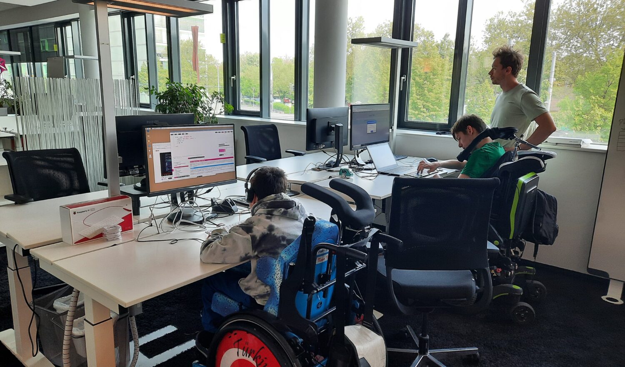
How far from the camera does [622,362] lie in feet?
7.65

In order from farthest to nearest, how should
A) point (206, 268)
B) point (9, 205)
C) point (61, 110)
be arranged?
point (61, 110)
point (9, 205)
point (206, 268)

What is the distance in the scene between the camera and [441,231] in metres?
1.89

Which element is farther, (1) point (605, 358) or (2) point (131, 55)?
(2) point (131, 55)

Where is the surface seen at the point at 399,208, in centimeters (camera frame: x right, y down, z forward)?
(37, 11, 187)

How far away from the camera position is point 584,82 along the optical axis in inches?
134

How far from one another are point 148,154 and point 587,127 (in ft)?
10.8

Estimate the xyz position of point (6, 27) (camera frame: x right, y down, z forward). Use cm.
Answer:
(-645, -328, 916)

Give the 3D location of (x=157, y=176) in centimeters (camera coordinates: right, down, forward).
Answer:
(-74, -3, 208)

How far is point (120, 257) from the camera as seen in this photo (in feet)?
5.78

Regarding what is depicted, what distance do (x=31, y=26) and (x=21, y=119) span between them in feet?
21.6

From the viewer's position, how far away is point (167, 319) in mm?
2639

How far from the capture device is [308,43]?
5.30 m

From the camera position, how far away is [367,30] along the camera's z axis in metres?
4.67

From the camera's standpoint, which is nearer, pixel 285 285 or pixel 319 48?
pixel 285 285

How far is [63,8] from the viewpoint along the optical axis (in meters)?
7.55

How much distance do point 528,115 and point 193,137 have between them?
2.33m

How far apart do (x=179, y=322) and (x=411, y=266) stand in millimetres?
1490

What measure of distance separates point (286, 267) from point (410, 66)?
336 cm

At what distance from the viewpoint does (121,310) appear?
5.16 ft

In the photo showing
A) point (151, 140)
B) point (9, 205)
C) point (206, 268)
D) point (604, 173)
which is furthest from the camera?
point (604, 173)

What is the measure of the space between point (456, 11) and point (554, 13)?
849 millimetres

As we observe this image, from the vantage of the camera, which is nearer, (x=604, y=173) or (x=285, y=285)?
(x=285, y=285)
